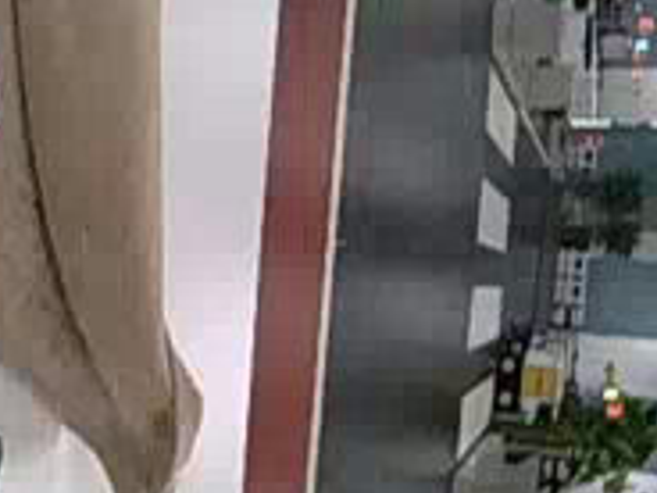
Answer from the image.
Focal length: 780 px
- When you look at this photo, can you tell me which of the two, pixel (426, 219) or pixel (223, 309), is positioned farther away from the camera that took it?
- Pixel (426, 219)
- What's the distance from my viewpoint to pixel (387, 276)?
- 4.19 m
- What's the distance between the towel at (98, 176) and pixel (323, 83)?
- 2.82 m
